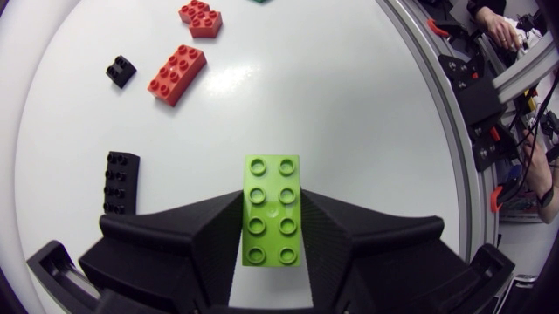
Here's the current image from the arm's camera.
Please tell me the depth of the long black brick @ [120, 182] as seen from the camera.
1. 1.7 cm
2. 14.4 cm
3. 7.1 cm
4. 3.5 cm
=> 2. 14.4 cm
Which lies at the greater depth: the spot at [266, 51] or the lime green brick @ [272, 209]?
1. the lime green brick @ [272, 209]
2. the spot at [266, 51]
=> 2. the spot at [266, 51]
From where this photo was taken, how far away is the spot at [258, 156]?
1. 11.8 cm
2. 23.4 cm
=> 1. 11.8 cm
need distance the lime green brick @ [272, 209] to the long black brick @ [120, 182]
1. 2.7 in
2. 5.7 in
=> 2. 5.7 in
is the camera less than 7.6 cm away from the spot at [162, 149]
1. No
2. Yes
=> 1. No
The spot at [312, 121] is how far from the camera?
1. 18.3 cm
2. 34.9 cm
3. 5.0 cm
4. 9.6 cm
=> 1. 18.3 cm
